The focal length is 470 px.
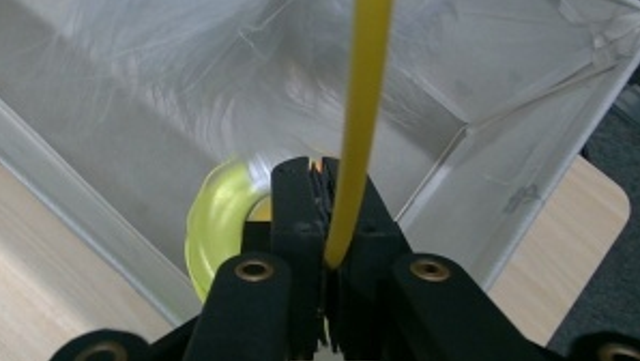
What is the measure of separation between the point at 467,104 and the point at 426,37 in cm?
7.2

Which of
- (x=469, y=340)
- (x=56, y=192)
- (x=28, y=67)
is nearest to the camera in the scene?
(x=469, y=340)

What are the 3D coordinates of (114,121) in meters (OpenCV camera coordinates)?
(-0.181, -0.052, 0.394)

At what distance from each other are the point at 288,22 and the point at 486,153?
0.210 meters

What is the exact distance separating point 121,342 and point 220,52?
15.37 inches

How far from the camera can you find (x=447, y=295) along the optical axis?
6.9 centimetres

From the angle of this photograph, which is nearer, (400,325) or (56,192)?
(400,325)

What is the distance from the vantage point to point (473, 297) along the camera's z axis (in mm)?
69

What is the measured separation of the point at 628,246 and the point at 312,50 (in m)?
1.053

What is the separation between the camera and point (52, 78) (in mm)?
393

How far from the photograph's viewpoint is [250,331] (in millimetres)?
60

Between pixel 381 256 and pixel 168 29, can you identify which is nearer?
pixel 381 256

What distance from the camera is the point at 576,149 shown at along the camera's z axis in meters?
0.235

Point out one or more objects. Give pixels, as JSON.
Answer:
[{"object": "thin yellow rod", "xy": [368, 71]}]

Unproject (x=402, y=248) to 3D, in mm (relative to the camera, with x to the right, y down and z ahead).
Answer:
(14, 12, 83)

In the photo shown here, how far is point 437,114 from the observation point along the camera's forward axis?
0.437 meters

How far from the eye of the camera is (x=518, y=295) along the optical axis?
42.3cm

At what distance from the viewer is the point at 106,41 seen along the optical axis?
40.6 centimetres
